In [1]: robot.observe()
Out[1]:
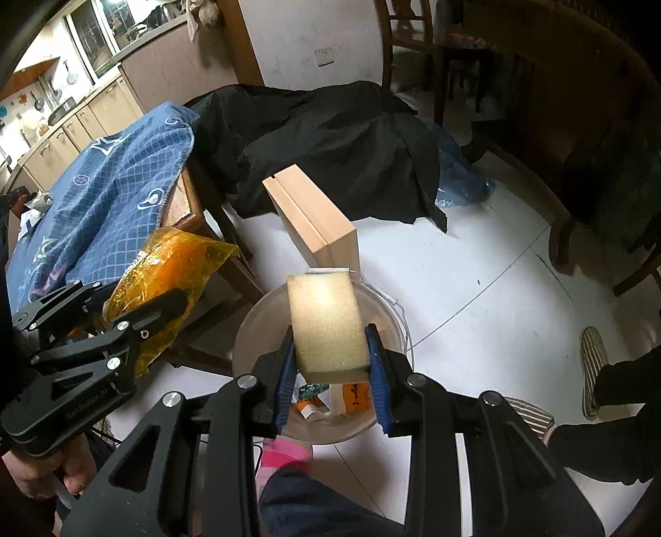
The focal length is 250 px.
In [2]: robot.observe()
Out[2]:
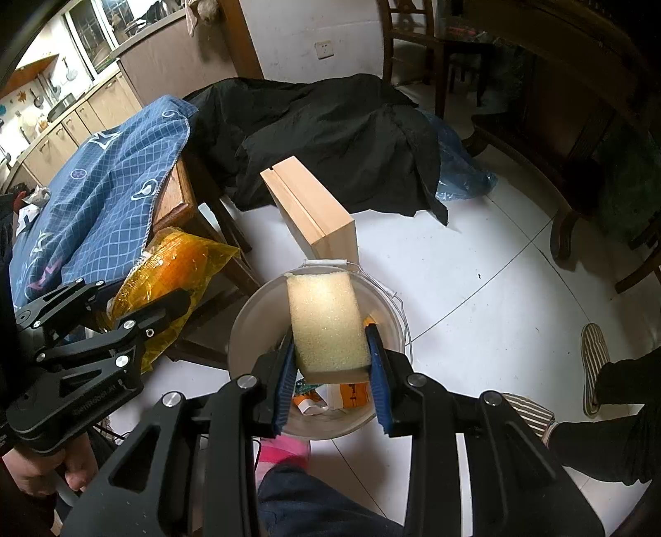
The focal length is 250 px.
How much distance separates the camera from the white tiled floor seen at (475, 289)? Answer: 56.7cm
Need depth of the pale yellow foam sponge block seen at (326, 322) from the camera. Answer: 10.9cm
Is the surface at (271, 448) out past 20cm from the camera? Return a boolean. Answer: true
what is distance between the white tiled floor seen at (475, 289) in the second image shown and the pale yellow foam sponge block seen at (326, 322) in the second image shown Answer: 58.5cm
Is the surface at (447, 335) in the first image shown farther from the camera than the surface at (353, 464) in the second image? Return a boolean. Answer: true
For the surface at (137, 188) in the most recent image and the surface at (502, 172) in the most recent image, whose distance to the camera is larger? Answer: the surface at (502, 172) in the most recent image
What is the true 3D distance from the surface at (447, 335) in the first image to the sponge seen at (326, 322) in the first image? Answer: 52.7cm
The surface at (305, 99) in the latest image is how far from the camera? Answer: 83.1cm
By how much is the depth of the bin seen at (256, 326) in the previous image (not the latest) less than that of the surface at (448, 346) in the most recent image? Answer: 14.0cm
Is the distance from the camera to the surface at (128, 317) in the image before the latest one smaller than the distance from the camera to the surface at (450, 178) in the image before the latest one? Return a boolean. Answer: true
